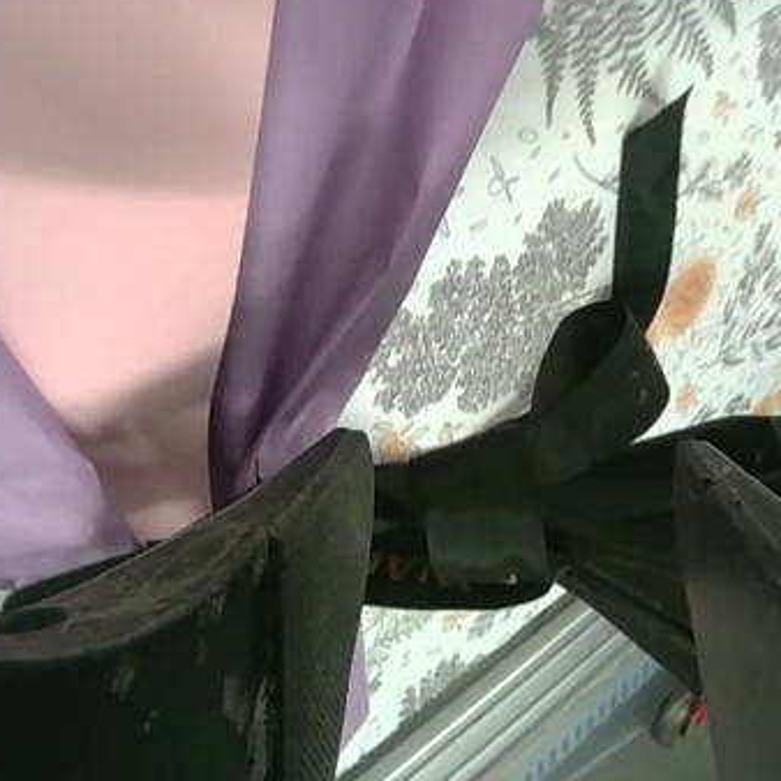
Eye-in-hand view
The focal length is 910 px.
Best lateral move for the gripper to clear the ribbon @ (x=567, y=417): left.
to line up with the gripper, the paper @ (x=363, y=63) should go in the frame to the right.
Toward the paper @ (x=363, y=63), the ribbon @ (x=567, y=417) must move in the image in this vertical direction: up.
